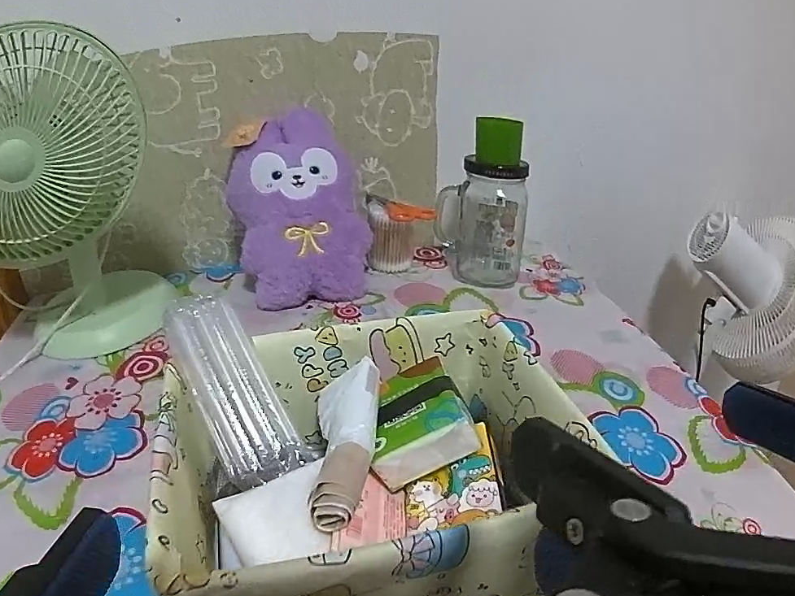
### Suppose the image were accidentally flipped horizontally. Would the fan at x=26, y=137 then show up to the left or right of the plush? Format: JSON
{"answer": "right"}

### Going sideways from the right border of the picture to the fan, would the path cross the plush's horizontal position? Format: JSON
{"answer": "yes"}

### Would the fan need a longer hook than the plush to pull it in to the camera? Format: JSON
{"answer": "no"}

